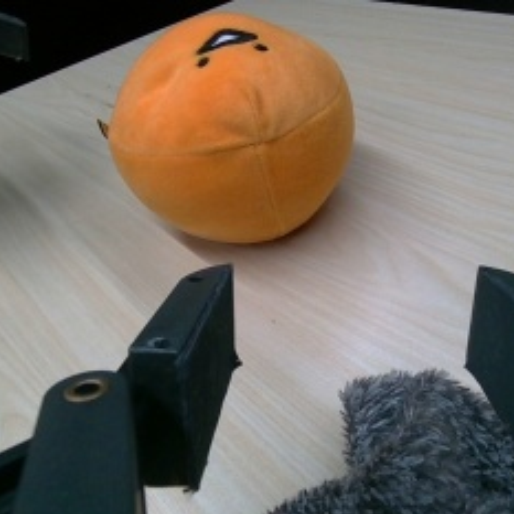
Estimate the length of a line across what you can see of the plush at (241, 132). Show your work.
True size ≈ 11.3 cm
Endpoints: (121, 85), (341, 172)
Apparent size = √((341 - 121)² + (172 - 85)²) = 237 px
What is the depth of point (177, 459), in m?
0.072
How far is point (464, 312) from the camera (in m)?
0.212
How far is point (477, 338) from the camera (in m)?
0.100
